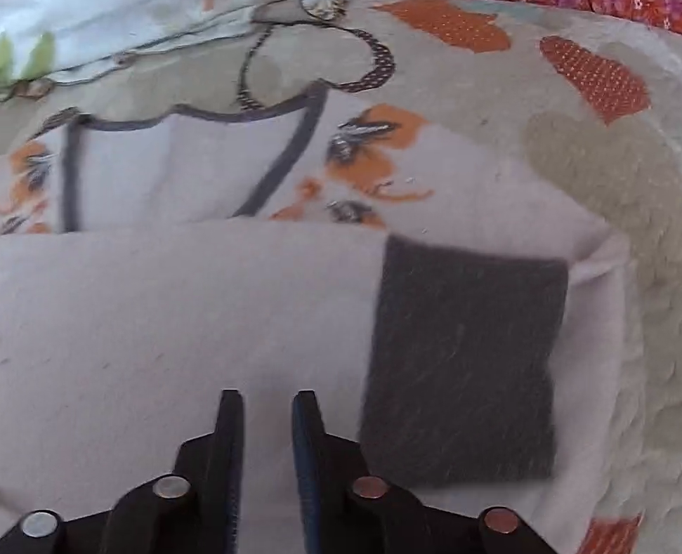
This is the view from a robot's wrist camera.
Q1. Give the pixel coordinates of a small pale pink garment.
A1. (130, 326)

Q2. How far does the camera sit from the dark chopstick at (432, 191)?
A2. There isn't a dark chopstick in this view.

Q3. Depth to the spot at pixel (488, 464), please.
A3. Around 124 mm.

